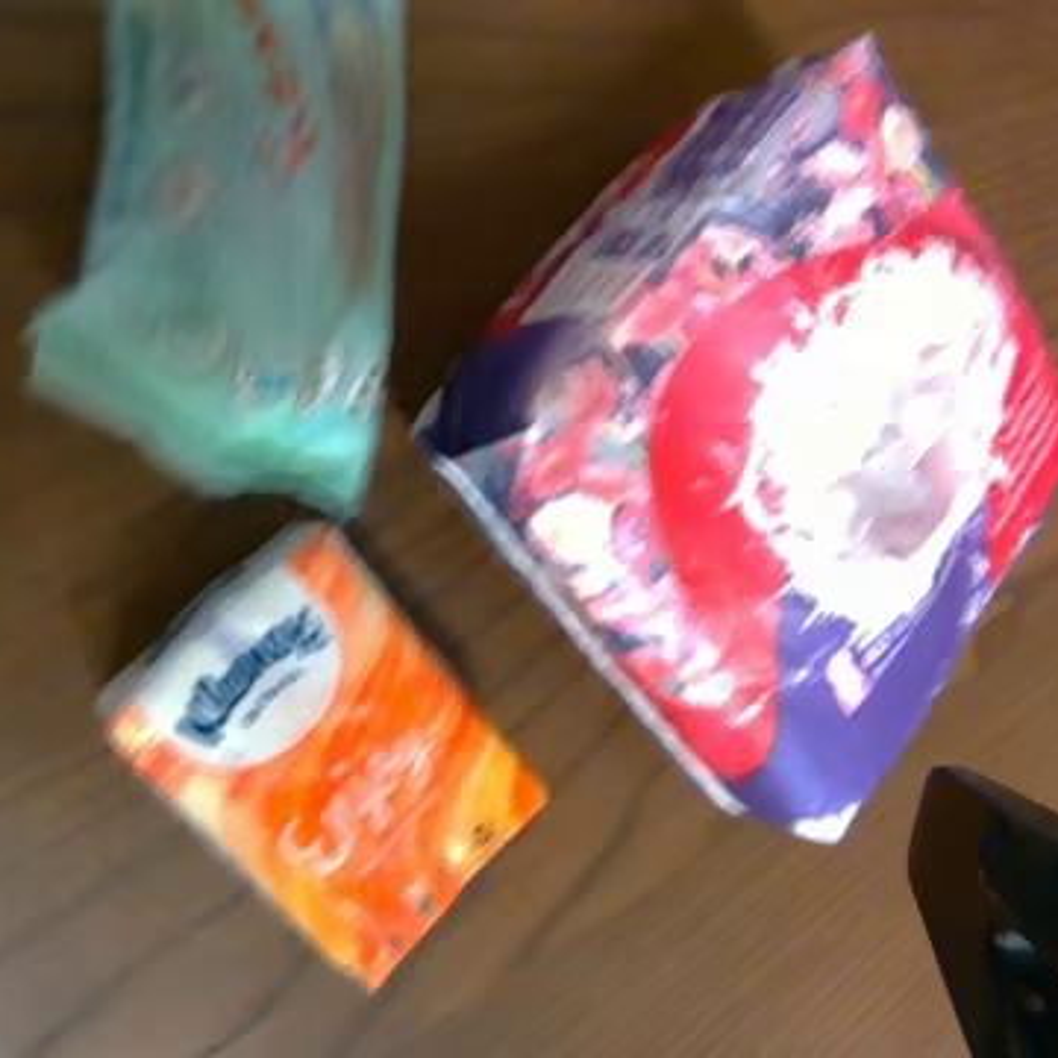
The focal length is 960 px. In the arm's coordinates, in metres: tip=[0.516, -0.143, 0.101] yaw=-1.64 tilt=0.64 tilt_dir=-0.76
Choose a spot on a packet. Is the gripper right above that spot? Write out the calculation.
Packet: at (292, 718)
Spot straight below the gripper: (216, 748)
Gap right in the image ≈ 0.014 m
Gap up in the image ≈ 0.005 m
Image right, in the arm's axes = (cos(yaw), sin(yaw)) = (cos(-1.64), sin(-1.64)) = (-0.069, -0.998)
Image up, in the arm's axes = (-sin(yaw), cos(yaw)) = (0.998, -0.069)
Move = gap right × image right + gap up × image up = 0.014 × (-0.069, -0.998) + 0.005 × (0.998, -0.069) = (0.004, -0.014) m
New position = tip + move = (0.516, -0.143) + (0.004, -0.014) = (0.520, -0.157) m
Distance to move = √(0.004² + (-0.014)²) = 0.015 m
Lined up (within 0.02 m)? 0.015 < 0.02, so yes
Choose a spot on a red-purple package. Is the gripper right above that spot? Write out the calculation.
Red-purple package: at (756, 427)
Spot straight below the gripper: (216, 748)
Gap right in the image ≈ 0.091 m
Gap up in the image ≈ 0.057 m
Image right, in the arm's axes = (cos(yaw), sin(yaw)) = (cos(-1.64), sin(-1.64)) = (-0.069, -0.998)
Image up, in the arm's axes = (-sin(yaw), cos(yaw)) = (0.998, -0.069)
Move = gap right × image right + gap up × image up = 0.091 × (-0.069, -0.998) + 0.057 × (0.998, -0.069) = (0.051, -0.095) m
New position = tip + move = (0.516, -0.143) + (0.051, -0.095) = (0.567, -0.238) m
Distance to move = √(0.051² + (-0.095)²) = 0.108 m
Lined up (within 0.02 m)? 0.108 ≥ 0.02, so no
